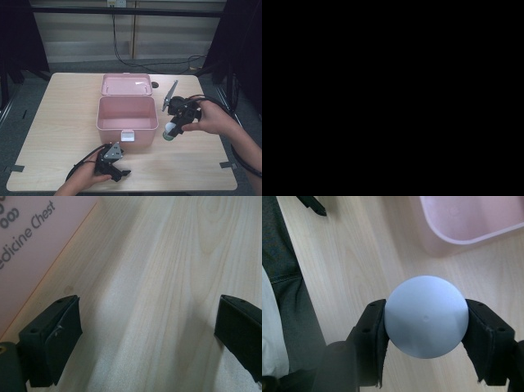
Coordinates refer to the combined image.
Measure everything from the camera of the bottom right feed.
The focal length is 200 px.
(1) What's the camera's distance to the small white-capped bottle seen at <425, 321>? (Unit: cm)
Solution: 8.9
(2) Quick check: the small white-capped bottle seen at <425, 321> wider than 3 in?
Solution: No.
